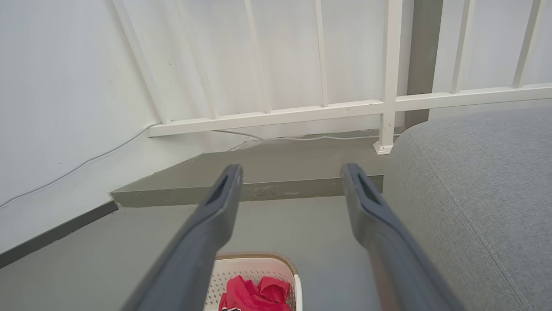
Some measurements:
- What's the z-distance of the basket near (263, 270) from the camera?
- 51.0 cm.
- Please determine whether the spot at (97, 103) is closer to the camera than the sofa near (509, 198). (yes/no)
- No.
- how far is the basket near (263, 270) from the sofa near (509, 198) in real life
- 41.8 cm.
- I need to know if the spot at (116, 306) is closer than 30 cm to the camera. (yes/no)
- No.
